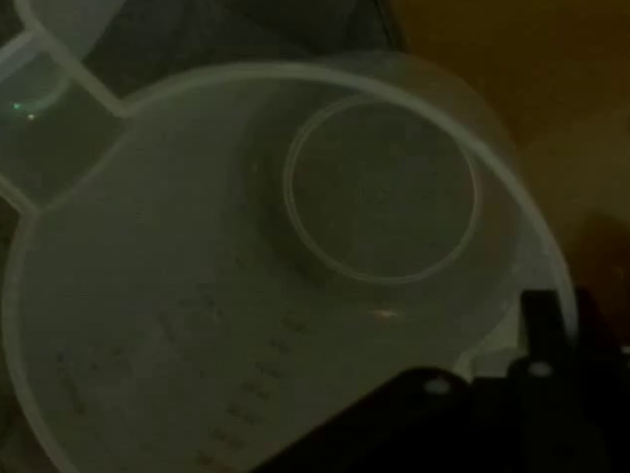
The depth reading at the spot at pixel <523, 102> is 31.8 centimetres.
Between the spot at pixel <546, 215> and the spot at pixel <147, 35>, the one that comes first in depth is the spot at pixel <147, 35>.
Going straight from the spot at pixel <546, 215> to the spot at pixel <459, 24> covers 9.5 centimetres.
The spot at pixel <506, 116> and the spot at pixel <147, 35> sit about 15.2 centimetres from each other.
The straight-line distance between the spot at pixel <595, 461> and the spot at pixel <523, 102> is 25.1 centimetres.
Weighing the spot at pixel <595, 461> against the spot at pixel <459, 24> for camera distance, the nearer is the spot at pixel <595, 461>.
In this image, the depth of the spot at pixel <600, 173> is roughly 33.4 centimetres.
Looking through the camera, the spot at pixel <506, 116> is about 31.6 centimetres away.
